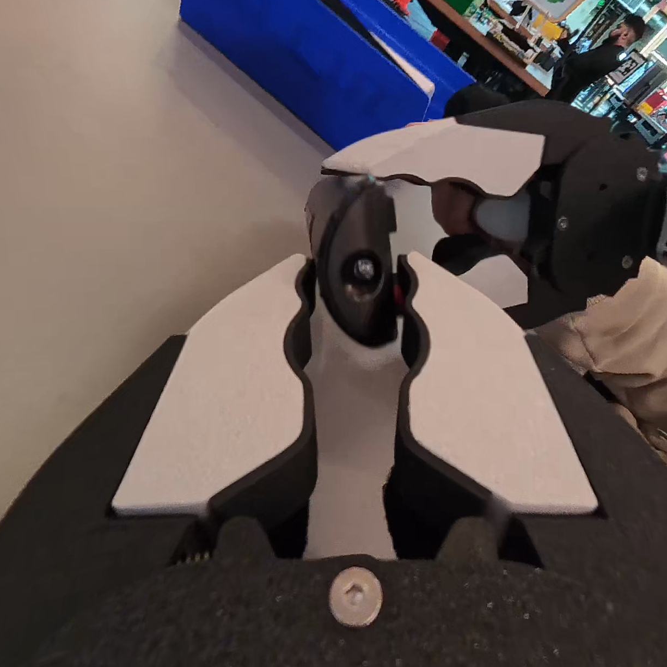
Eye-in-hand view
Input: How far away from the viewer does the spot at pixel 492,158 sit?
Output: 170 mm
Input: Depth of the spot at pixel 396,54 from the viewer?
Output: 499 mm
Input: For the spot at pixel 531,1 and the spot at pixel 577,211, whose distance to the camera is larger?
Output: the spot at pixel 531,1
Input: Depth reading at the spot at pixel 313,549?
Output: 203 mm
